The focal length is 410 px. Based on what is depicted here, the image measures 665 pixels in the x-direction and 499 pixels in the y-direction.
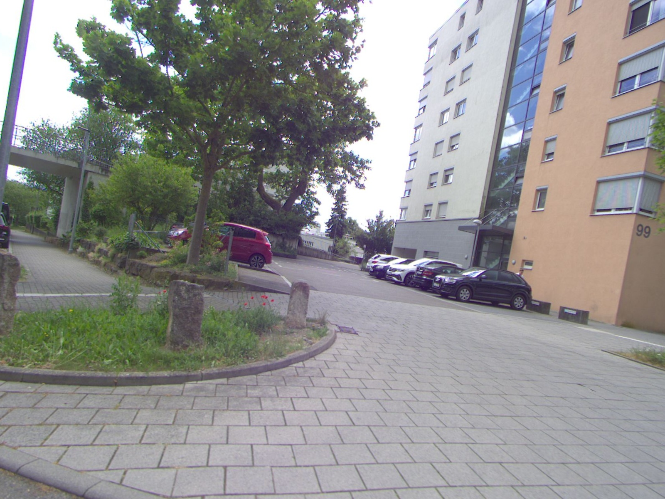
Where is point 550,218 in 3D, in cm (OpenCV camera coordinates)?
(1174, -161, 2202)

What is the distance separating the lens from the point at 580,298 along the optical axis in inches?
759

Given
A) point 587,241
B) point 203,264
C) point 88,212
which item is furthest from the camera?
point 88,212

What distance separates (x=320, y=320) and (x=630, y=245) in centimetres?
1637

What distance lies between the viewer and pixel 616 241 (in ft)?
59.1

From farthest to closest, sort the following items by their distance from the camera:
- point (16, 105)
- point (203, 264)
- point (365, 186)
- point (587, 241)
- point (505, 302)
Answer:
1. point (365, 186)
2. point (587, 241)
3. point (505, 302)
4. point (203, 264)
5. point (16, 105)

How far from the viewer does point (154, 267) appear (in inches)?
434

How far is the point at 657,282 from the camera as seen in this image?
58.1 ft

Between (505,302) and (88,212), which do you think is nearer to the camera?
(505,302)

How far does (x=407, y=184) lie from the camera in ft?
140

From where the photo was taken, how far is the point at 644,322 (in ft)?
57.9

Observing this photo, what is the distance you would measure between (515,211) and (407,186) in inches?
699

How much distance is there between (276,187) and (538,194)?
87.2ft

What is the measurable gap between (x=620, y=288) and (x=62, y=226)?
115 feet

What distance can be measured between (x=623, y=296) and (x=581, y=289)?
6.87ft

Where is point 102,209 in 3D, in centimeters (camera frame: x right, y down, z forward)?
(-1435, -239, 2573)

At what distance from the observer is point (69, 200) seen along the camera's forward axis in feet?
98.8

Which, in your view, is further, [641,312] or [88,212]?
[88,212]

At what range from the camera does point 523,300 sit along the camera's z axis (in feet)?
57.3

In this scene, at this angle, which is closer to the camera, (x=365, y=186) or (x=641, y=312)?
(x=641, y=312)

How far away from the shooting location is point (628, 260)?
56.8 ft

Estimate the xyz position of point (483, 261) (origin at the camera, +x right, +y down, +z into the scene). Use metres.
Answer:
(11.15, 0.86, 30.32)

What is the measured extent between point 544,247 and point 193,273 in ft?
62.1
